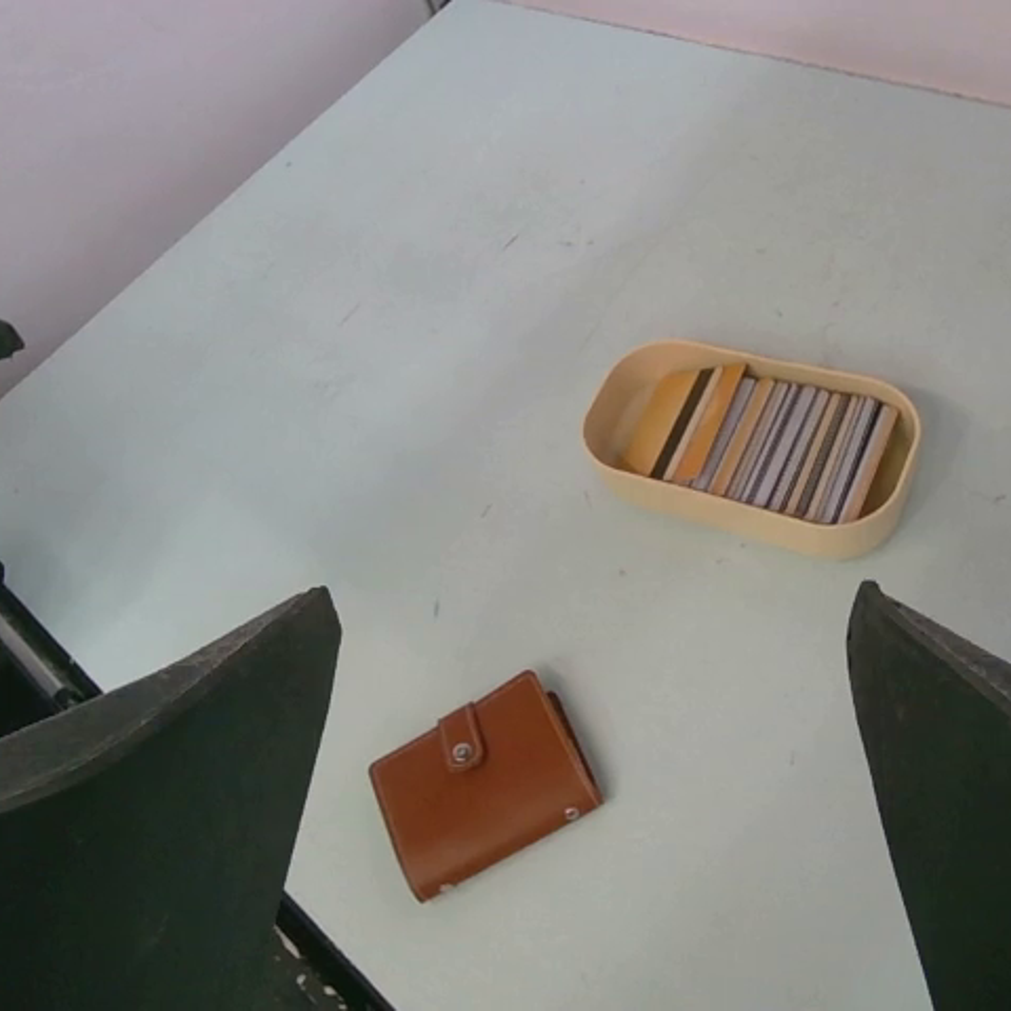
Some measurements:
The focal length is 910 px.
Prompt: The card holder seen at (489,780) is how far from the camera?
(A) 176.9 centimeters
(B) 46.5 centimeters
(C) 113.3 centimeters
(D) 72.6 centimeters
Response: (B)

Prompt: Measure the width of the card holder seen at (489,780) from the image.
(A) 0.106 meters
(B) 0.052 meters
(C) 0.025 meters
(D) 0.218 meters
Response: (A)

